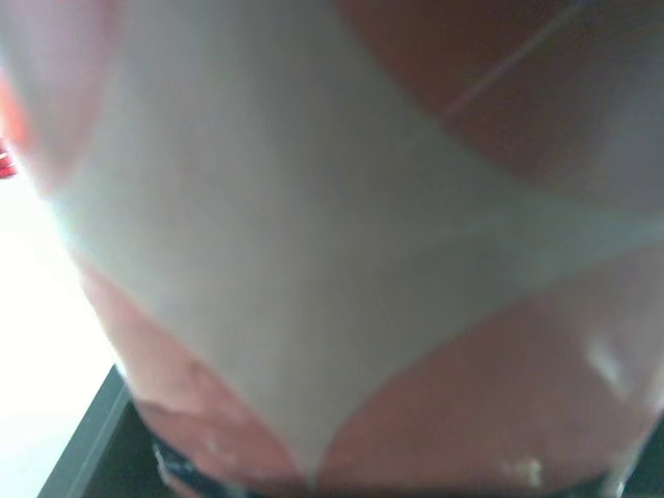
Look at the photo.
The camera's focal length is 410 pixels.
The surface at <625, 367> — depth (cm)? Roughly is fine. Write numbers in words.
seven centimetres
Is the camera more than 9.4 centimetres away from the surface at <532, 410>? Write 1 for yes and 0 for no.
0
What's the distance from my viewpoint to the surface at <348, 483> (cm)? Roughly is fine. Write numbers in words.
seven centimetres
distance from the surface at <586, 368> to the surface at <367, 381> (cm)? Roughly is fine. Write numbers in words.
four centimetres
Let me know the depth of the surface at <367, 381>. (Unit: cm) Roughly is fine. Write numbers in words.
six centimetres
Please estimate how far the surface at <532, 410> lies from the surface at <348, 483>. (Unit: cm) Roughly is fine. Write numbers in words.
three centimetres
